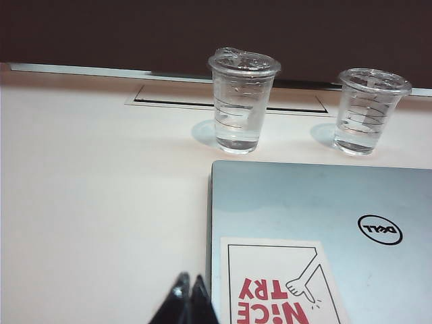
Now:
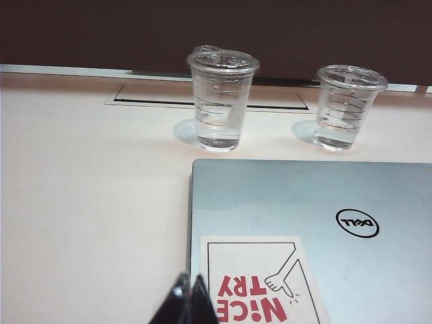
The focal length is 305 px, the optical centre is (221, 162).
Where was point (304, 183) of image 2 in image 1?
[325, 188]
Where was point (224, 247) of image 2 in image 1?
[244, 249]
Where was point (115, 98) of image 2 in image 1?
[134, 99]
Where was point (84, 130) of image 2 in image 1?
[106, 130]
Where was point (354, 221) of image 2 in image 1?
[377, 228]
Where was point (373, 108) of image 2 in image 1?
[395, 113]
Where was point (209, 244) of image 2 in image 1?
[229, 245]
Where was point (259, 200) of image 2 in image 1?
[279, 204]
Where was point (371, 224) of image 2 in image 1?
[394, 231]
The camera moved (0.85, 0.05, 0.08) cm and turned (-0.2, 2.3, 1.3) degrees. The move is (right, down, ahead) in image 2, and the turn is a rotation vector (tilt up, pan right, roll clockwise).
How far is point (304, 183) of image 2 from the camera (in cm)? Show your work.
Match in image 1: (325, 188)
Lens distortion: small
With the camera's turn undone = (325, 188) rotated by (0.2, -2.3, -1.3) degrees = (312, 184)
Shift in x = 312 − 304 = 8 px, too small to triangulate
Estimated depth ≈ 35.4 cm
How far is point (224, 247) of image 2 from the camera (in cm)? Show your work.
Match in image 1: (244, 249)
Lens distortion: small
With the camera's turn undone = (244, 249) rotated by (0.2, -2.3, -1.3) degrees = (234, 247)
Shift in x = 234 − 224 = 10 px
Pixels from centre = 234 − 221 = 13 px
Depth = (focal length × move right − pixels from centre × move ahead) / shift = (305 × 0.85 − 13 × 0.08) / 10 = (259.25 − 1.04) / 10 = 258.21 / 10 = 25.8 cm
